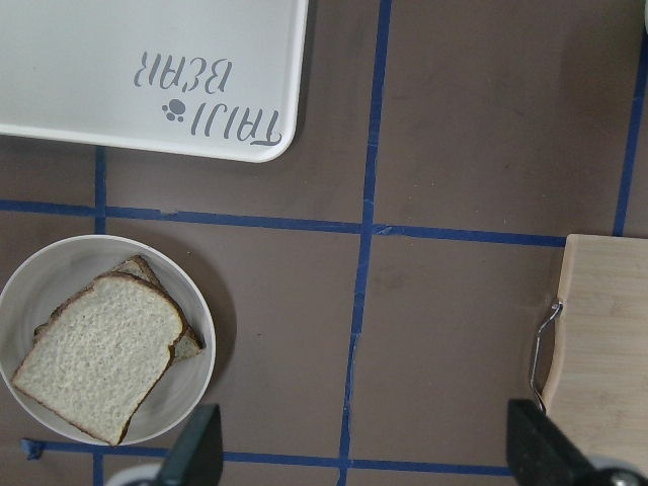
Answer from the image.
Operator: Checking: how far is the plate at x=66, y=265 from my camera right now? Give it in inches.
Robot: I'd say 17.0 inches.
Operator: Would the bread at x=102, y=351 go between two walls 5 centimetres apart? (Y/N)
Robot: N
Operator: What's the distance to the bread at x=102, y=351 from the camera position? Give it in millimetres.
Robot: About 407 millimetres.
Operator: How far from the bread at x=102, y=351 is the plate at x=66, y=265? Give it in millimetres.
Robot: I'd say 90 millimetres.
